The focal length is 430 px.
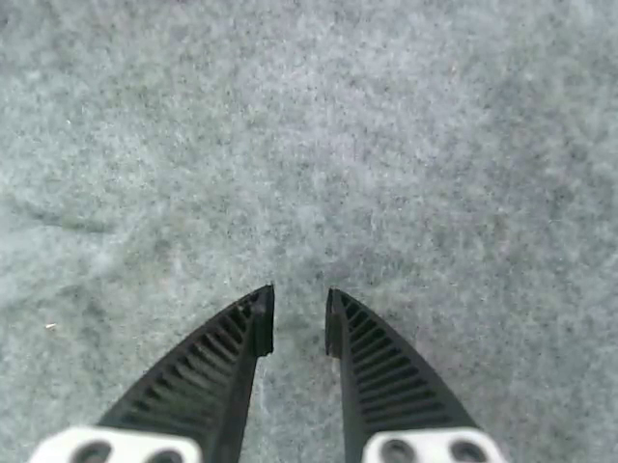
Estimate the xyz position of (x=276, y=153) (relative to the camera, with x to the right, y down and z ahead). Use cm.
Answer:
(-1.5, -2.8, 15.2)

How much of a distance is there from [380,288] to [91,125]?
0.384ft

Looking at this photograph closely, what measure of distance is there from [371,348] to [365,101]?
0.293 feet

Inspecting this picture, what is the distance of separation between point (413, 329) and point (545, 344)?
42 millimetres

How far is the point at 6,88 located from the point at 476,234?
0.176 meters

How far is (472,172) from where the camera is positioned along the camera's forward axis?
0.488 feet

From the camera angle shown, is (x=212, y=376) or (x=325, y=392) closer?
(x=212, y=376)

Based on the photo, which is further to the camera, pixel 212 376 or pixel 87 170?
pixel 87 170

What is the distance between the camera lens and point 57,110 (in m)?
0.157

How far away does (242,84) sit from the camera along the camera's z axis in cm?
15.6

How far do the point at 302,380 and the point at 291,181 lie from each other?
2.61 inches

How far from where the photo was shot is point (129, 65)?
15.8cm

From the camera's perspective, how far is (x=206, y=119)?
0.155 m

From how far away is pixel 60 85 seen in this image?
6.22 inches

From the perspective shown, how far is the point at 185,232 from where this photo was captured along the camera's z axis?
0.488ft

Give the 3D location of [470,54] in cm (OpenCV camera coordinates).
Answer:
(5.4, -6.3, 15.5)

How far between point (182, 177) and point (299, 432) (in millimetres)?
93

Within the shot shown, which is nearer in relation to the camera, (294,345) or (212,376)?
(212,376)

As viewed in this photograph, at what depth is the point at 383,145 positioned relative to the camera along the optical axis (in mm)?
151

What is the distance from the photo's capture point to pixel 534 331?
0.141 metres

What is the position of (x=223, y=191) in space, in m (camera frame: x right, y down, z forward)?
(-0.033, -0.014, 0.151)
